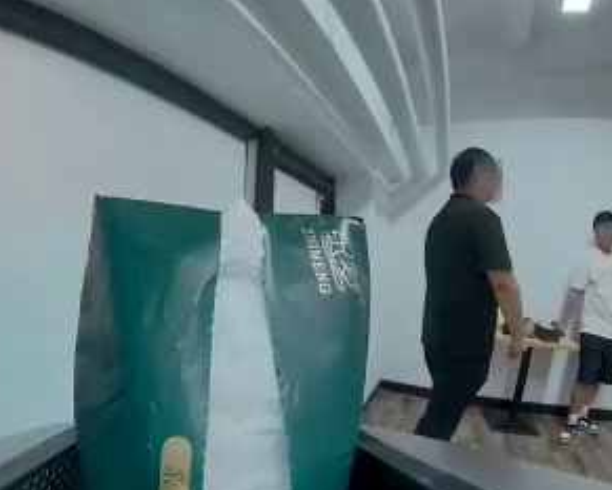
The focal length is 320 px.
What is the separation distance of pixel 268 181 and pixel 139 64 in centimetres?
72.6

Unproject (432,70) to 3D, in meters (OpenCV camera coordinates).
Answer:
(0.559, -0.729, 1.290)

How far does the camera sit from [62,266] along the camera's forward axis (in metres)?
0.627

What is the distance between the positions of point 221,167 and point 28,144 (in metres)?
0.764

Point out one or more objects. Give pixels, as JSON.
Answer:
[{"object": "white seam strip", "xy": [217, 421]}]

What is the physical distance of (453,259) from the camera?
55.25 inches

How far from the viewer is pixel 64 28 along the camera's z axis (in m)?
0.556

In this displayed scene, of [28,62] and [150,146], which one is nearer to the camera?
[28,62]

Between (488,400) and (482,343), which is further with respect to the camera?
(488,400)

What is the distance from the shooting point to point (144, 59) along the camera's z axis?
0.790 meters

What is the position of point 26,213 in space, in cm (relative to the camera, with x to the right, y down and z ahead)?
(-62.7, -8.5, 54.2)

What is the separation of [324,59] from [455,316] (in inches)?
47.06

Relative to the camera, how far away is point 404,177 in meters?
2.898

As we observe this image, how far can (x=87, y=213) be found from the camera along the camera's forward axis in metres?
0.697

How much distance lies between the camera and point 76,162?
0.665 m

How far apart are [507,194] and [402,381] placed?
1845 millimetres

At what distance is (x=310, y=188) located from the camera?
2010mm

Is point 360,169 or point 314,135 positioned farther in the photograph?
point 360,169
